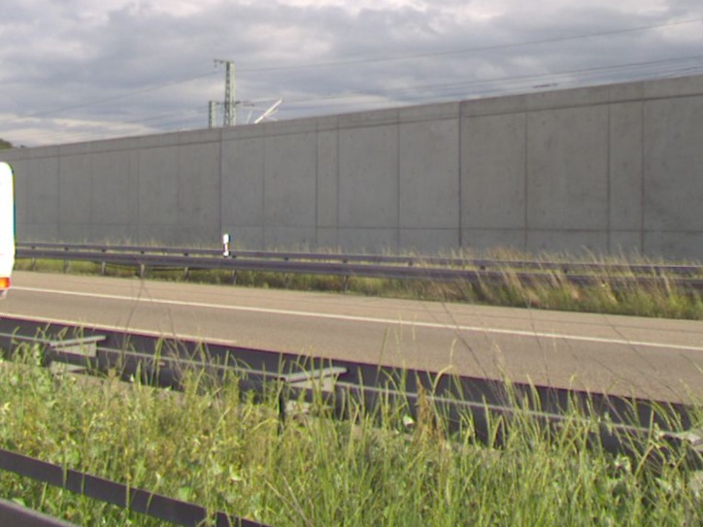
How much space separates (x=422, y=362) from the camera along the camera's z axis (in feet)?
35.6

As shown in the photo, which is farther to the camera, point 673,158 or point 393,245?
point 393,245

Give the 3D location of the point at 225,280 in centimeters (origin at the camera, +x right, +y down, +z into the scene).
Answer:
(-358, 47, 2733)

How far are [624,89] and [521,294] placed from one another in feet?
25.5

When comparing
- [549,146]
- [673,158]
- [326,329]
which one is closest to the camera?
[326,329]

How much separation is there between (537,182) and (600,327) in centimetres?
1158

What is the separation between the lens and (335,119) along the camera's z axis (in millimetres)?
31118

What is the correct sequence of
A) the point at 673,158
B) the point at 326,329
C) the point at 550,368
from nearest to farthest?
the point at 550,368 < the point at 326,329 < the point at 673,158

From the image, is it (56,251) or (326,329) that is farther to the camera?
(326,329)

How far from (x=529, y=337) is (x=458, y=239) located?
1478 cm

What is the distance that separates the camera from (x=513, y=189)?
27.3 m

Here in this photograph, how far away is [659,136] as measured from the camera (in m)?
24.7

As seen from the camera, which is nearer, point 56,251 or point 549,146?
point 56,251

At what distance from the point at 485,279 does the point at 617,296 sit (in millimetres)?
2924

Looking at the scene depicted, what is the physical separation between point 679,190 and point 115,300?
1665cm

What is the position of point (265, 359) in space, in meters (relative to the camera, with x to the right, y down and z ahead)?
(-0.98, 1.04, 10.88)

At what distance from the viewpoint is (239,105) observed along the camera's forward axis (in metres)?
63.5

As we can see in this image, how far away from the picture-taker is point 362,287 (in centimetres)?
2358

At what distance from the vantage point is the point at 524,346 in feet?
41.7

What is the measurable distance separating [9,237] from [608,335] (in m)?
8.49

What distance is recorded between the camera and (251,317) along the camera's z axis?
16.5 metres

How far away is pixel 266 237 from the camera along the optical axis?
33198mm

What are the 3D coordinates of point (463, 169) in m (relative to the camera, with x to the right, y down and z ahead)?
(3.22, -2.69, 28.25)
